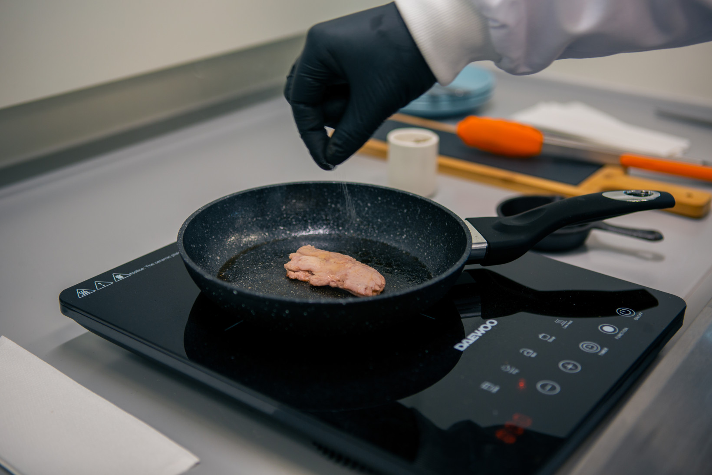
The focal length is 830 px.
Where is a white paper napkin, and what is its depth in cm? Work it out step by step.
Pixel: (600, 129)
Endpoints: (515, 113), (686, 149)
Apparent span = √((686 - 515)² + (149 - 113)²) = 175 px
Physical span ≈ 19.7 cm
Depth = focal length · physical span / apparent span = 830 · 19.7 / 175 = 93.4 cm
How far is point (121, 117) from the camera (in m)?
0.882
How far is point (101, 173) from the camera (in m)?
0.843
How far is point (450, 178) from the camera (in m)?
0.848
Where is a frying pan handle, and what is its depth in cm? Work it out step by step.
Pixel: (558, 217)
Endpoints: (471, 261), (669, 194)
Apparent span = √((669 - 471)² + (261 - 194)²) = 209 px
Physical span ≈ 15.3 cm
Depth = focal length · physical span / apparent span = 830 · 15.3 / 209 = 60.8 cm
